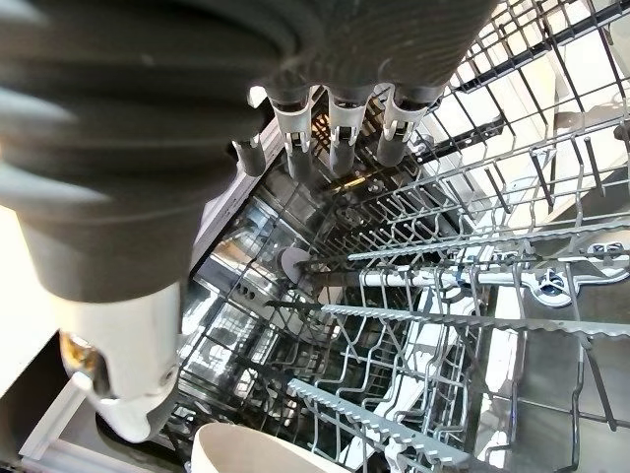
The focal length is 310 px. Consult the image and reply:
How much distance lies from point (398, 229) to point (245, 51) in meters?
0.417

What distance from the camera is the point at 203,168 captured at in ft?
0.189

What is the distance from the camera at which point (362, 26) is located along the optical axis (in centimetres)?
6.5

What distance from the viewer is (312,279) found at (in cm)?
48.2

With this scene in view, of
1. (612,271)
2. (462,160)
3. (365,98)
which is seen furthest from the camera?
(462,160)

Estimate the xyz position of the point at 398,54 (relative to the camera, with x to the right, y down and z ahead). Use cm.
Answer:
(2.3, -4.7, 7.6)

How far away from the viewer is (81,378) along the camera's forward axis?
70 mm

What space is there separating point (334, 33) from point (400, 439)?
0.213 meters

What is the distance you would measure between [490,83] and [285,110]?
32.9 centimetres

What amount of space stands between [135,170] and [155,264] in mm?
19

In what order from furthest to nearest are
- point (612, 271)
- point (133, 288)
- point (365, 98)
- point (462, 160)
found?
1. point (462, 160)
2. point (612, 271)
3. point (365, 98)
4. point (133, 288)

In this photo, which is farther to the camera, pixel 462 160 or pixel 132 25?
pixel 462 160

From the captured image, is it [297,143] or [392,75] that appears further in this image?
[297,143]

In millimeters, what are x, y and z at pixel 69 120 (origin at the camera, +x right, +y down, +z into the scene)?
(-30, -17, 41)

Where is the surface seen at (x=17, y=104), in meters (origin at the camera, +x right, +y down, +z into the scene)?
(-0.036, -0.018, 0.040)

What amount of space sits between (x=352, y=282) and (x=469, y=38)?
13.14 inches

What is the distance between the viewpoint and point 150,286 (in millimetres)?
63

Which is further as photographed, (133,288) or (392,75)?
(392,75)

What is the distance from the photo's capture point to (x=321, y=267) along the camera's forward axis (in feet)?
1.502

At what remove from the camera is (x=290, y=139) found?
173mm

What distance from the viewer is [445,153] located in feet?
1.525

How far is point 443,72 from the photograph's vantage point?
3.41 inches
